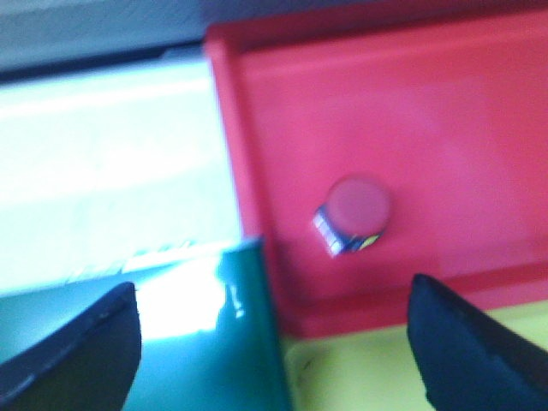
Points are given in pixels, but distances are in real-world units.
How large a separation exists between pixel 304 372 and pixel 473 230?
6.24 inches

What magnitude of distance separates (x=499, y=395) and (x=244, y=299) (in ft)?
0.564

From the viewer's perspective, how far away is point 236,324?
23.4 centimetres

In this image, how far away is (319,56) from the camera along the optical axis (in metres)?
0.347

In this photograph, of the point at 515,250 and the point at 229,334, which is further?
the point at 515,250

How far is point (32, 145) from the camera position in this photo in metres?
0.331

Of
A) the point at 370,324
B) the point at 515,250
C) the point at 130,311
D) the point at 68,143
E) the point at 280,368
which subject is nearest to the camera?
the point at 130,311

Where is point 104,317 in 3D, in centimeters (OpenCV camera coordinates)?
(-3.7, 2.7, 9.5)

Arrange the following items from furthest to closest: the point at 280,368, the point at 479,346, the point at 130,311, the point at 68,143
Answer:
the point at 68,143, the point at 280,368, the point at 130,311, the point at 479,346

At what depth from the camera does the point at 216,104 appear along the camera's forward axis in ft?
1.110

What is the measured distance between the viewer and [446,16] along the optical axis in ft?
1.149

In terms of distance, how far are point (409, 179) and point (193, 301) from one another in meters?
0.186

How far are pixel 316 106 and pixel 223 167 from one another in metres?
0.089

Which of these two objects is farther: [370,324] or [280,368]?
[370,324]

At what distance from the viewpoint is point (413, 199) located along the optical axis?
31.8 cm

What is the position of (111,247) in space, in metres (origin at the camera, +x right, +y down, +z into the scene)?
(-0.117, 0.038, 0.311)

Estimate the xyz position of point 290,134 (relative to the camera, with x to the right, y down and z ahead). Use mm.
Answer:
(16, -48, 332)

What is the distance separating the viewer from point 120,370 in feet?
0.335

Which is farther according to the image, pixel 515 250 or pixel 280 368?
pixel 515 250

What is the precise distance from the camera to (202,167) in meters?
0.326

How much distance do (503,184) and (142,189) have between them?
273 mm

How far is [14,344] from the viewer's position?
0.760 feet

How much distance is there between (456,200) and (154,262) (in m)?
0.221
